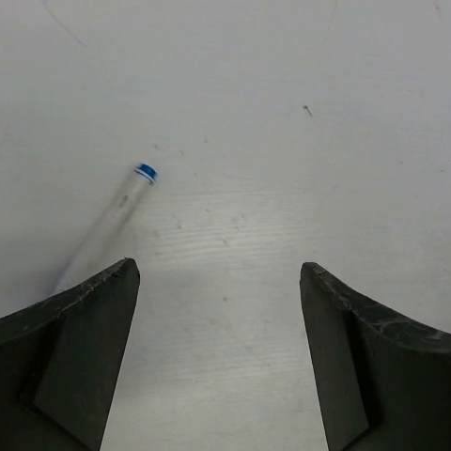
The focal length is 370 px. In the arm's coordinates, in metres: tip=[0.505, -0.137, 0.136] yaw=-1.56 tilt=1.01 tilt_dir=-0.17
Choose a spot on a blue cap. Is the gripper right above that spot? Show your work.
Blue cap: pixel (142, 169)
Spot straight below the gripper: (177, 268)
Offset right in the image ≈ -0.026 m
Offset up in the image ≈ 0.069 m
Image right, in the arm's axes = (cos(yaw), sin(yaw)) = (cos(-1.56), sin(-1.56)) = (0.011, -1.000)
Image up, in the arm's axes = (-sin(yaw), cos(yaw)) = (1.000, 0.011)
Move = offset right × image right + offset up × image up = -0.026 × (0.011, -1.000) + 0.069 × (1.000, 0.011) = (0.069, 0.027) m
Goal = tip + move = (0.505, -0.137) + (0.069, 0.027) = (0.574, -0.110) m
Distance to move = √(0.069² + 0.027²) = 0.074 m
Lined up (within 0.02 m)? 0.074 ≥ 0.02, so no
